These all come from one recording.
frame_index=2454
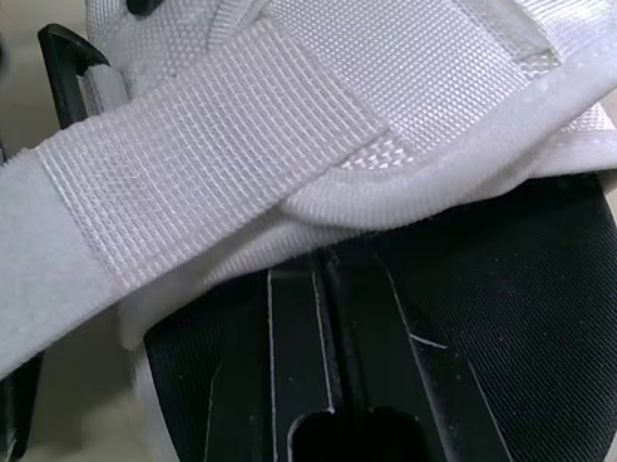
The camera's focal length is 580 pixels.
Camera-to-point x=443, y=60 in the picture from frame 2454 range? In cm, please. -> Somewhere near 9.0 cm.
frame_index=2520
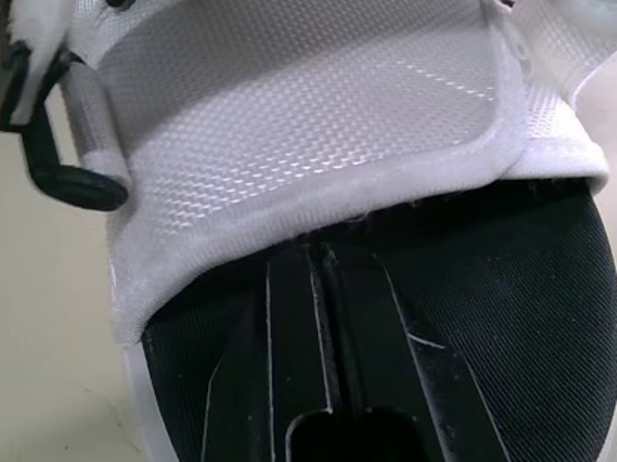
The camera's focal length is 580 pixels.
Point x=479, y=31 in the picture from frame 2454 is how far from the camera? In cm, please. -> Its depth is about 9.2 cm.
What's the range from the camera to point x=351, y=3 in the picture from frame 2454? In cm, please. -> The depth is 9.6 cm.
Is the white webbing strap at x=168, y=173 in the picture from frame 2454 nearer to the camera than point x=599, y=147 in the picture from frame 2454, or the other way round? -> The nearer one is the white webbing strap at x=168, y=173 in the picture from frame 2454.
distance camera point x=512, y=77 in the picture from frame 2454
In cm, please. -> Roughly 9.0 cm.
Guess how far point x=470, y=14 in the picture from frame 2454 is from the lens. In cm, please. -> 9.4 cm.
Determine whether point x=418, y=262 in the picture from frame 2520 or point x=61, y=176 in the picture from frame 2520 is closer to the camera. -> That's point x=61, y=176 in the picture from frame 2520.
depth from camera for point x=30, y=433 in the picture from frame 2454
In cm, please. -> It's roughly 10.3 cm from the lens.
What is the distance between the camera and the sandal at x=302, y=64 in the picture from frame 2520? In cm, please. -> The sandal at x=302, y=64 in the picture from frame 2520 sits about 9.8 cm away.
